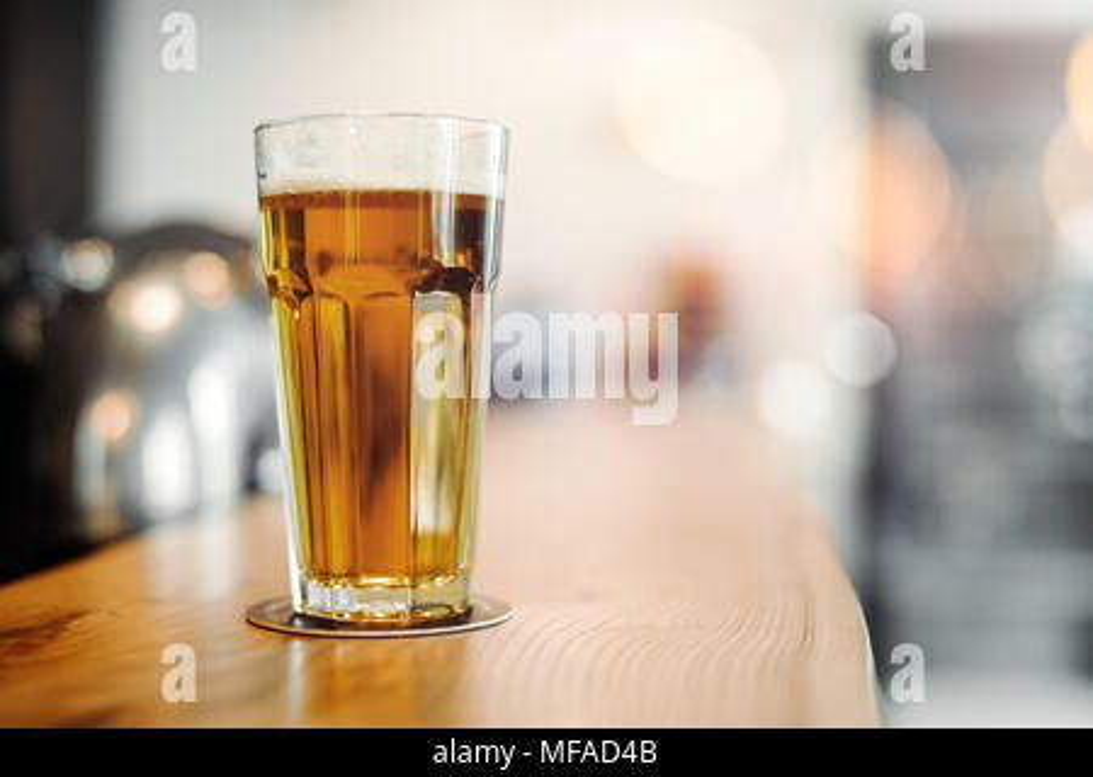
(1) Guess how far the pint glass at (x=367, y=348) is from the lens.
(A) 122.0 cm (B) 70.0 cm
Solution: (B)
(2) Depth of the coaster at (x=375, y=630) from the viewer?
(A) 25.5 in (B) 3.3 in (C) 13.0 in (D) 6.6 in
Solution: (A)
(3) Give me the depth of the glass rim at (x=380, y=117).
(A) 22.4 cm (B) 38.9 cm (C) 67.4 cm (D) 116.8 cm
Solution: (C)
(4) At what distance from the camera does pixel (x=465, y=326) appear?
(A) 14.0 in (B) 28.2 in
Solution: (B)
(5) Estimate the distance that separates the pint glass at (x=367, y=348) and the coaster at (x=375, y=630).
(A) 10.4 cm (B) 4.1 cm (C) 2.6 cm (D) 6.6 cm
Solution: (A)
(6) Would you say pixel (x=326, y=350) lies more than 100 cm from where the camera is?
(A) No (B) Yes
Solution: (A)
